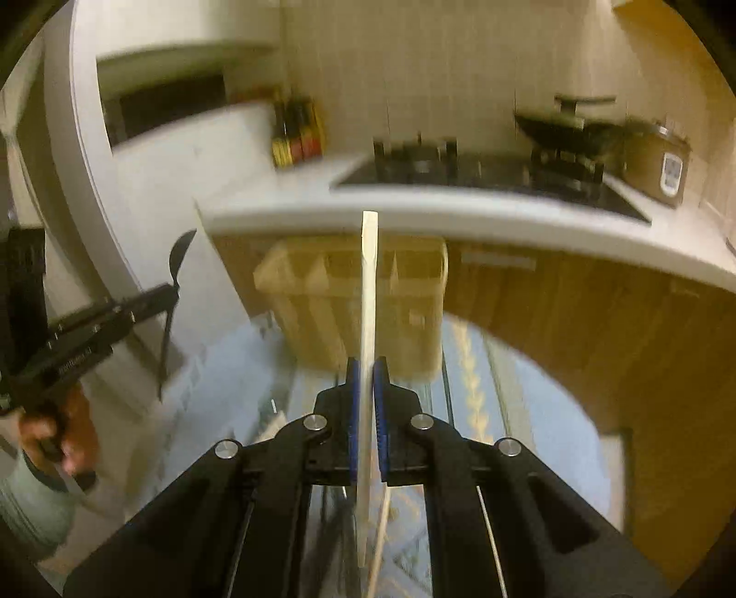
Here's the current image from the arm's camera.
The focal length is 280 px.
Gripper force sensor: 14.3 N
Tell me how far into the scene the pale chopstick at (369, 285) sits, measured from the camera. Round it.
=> 0.13 meters
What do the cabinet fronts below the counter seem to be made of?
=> They seem to be made of wood or a wood-effect board.
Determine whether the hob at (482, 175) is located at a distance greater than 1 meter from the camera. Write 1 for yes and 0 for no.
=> 0
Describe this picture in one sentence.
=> A gripper holds a pale stick upright in a kitchen, in front of a tan divided container on a patterned blue surface, while another gripper on the left holds a dark utensil.
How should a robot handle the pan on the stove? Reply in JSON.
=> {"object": "pan on the stove", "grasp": "by the handle", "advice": "Treat it as possibly hot, keep it level and move it slowly."}
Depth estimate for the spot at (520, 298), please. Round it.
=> 0.51 meters
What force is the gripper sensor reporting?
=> The gripper force sensor reports 14.3 N.
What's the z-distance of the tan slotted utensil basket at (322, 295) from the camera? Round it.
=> 0.26 meters
